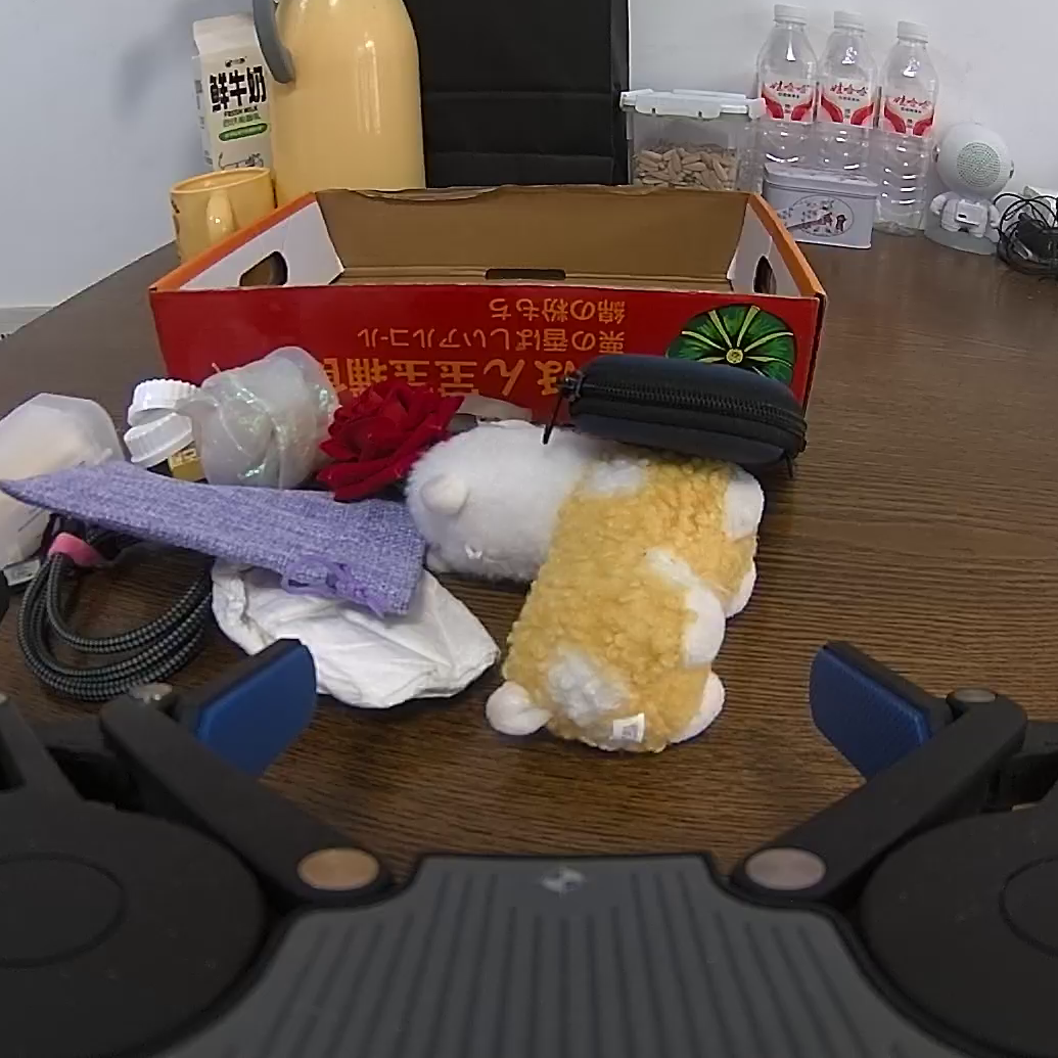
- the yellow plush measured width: 2 inches
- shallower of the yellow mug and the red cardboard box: the red cardboard box
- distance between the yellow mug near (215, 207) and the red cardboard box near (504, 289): 15 inches
